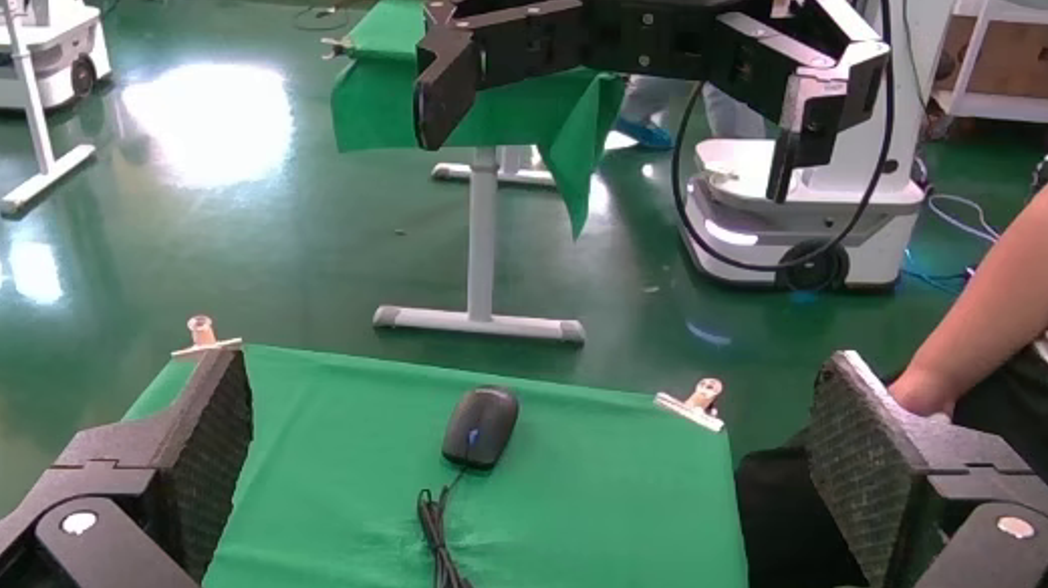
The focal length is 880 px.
(1) What does the black mouse measure across? [centimeters]
Solution: Something like 6.1 centimeters.
(2) How far away from the viewer does the black mouse sit? [centimeters]
Solution: I'd say 82.5 centimeters.
